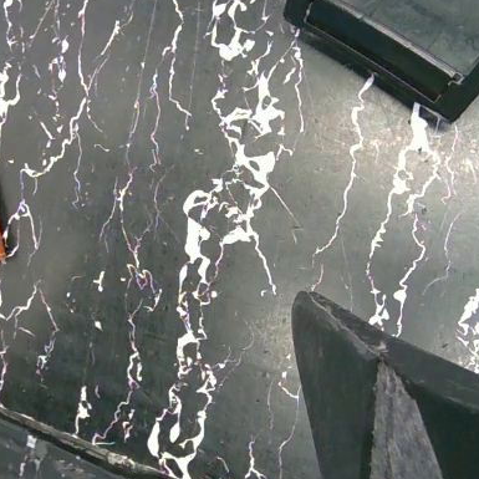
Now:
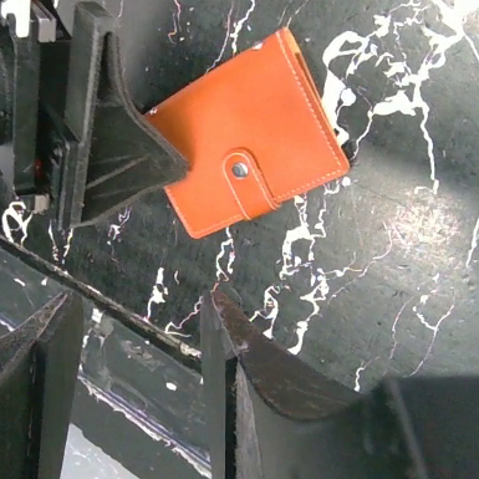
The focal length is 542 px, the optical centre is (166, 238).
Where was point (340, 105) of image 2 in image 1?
[200, 239]
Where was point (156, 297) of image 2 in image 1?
[82, 414]
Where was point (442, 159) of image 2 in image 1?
[274, 269]
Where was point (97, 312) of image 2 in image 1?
[31, 438]
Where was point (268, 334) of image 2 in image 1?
[176, 427]
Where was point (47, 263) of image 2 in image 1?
out of view
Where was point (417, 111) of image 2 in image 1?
[251, 238]
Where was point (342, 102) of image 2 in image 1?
[202, 238]
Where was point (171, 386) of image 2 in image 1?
out of view
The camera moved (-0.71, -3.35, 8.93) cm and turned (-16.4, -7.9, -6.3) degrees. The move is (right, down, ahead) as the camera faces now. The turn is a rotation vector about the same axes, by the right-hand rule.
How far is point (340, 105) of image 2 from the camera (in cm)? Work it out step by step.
Same point in image 1: (200, 239)
Lens distortion: small
With the camera's turn undone = (200, 239) rotated by (16.4, 7.9, 6.3) degrees = (288, 86)
Shift in x = 288 - 340 = -52 px
Pixels from centre = 288 - 166 = 122 px
Depth = (focal length × move right - pixels from centre × move ahead) / shift = (542 × (-0.71) - 122 × 8.93) / (-52) = (-384.82 - 1089.46) / (-52) = -1474.28 / (-52) = 28.4 cm
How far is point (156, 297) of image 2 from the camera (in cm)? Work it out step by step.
Same point in image 1: (82, 414)
Lens distortion: small
With the camera's turn undone = (82, 414) rotated by (16.4, 7.9, 6.3) degrees = (150, 246)
Shift in y = 246 - 297 = -51 px
Pixels from centre = 246 - 238 = 8 px
Depth = (focal length × move down - pixels from centre × move ahead) / shift = (542 × (-3.35) - 8 × 8.93) / (-51) = (-1815.7 - 71.44) / (-51) = -1887.14 / (-51) = 37.0 cm
